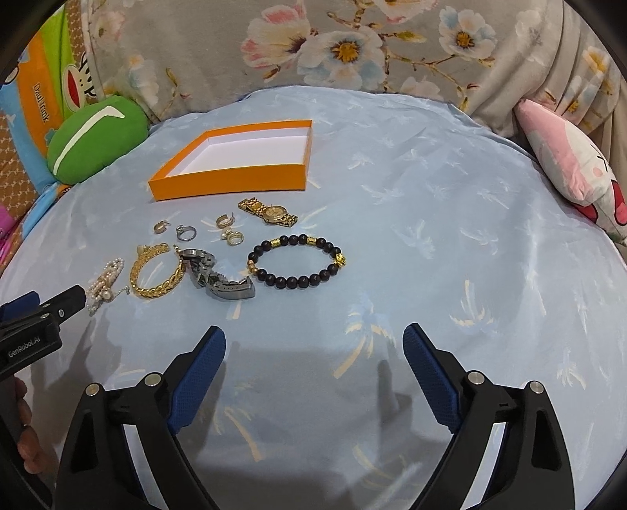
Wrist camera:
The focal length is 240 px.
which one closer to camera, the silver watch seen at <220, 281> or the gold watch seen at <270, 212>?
silver watch
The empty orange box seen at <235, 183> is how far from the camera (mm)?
256
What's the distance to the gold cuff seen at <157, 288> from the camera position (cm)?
16.4
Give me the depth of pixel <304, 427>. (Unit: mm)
108
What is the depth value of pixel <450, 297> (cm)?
16.2
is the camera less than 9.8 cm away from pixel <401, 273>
no
